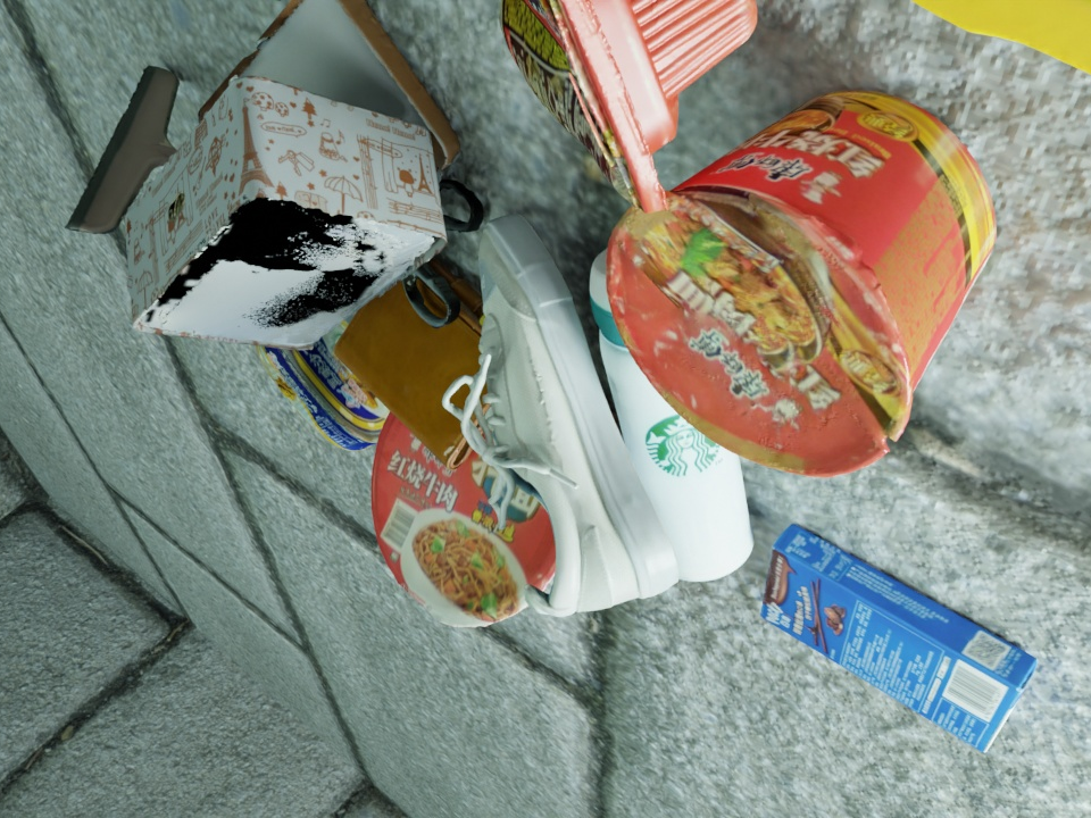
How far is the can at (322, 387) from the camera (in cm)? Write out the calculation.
Edges: (258, 346), (376, 441)
Actual size across the view ≈ 13.1 cm
Size in the image = sqrt((376 - 258)^2 + (441 - 346)^2) = 151 px
Focal length ≈ 1040 px
Depth = focal length * actual size / size in the image = 1040 * 13.1 / 151 = 90.2 cm
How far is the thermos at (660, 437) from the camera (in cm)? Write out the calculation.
Edges: (599, 253), (731, 571)
Actual size across the view ≈ 19.8 cm
Size in the image = sqrt((731 - 599)^2 + (571 - 253)^2) = 344 px
Depth = focal length * actual size / size in the image = 1040 * 19.8 / 344 = 59.9 cm
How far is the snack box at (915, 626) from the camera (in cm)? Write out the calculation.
Edges: (769, 565), (1015, 704)
Actual size across the view ≈ 17.2 cm
Size in the image = sqrt((1015 - 769)^2 + (704 - 565)^2) = 283 px
Depth = focal length * actual size / size in the image = 1040 * 17.2 / 283 = 63.2 cm
